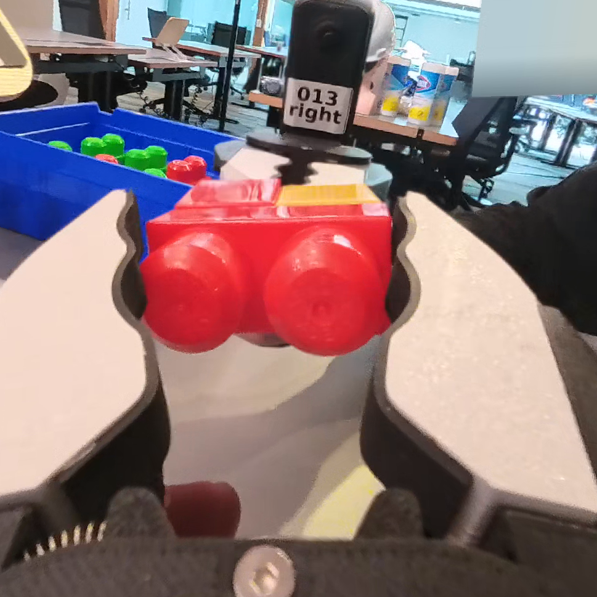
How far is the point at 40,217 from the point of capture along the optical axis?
45.3 centimetres

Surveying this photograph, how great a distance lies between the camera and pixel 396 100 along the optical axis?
1.785 m

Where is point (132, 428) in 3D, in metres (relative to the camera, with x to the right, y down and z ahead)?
(-0.023, 0.017, 0.070)

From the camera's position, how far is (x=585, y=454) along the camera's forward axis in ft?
0.230

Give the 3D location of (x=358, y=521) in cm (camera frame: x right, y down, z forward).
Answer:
(3.0, 11.4, 28.2)

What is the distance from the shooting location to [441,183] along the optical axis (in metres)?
2.318

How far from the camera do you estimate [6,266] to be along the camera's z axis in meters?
0.415

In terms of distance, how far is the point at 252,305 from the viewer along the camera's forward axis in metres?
0.126

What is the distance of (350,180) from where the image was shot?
0.224 m

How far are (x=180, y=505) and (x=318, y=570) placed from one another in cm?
21.8

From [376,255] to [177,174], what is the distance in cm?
43.5

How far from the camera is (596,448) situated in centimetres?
7.1

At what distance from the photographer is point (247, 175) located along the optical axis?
197mm

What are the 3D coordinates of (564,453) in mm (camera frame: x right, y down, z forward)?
(34, 19, 70)
